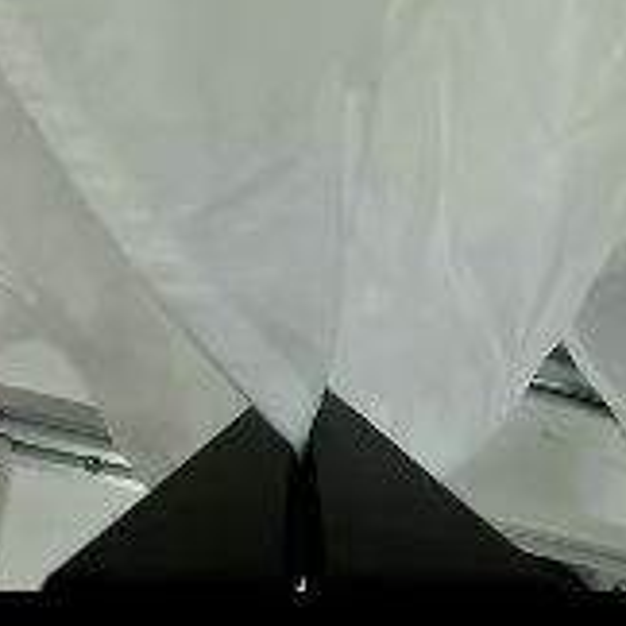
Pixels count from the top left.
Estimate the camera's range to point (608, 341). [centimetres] Depth: 46.3 centimetres.
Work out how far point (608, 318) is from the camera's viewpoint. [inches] It's roughly 18.1 inches from the lens.
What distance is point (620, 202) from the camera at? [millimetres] I'd estimate 391 millimetres.
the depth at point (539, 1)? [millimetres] The depth is 361 millimetres.
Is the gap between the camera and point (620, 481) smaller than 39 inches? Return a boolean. true
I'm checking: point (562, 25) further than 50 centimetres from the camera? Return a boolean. false
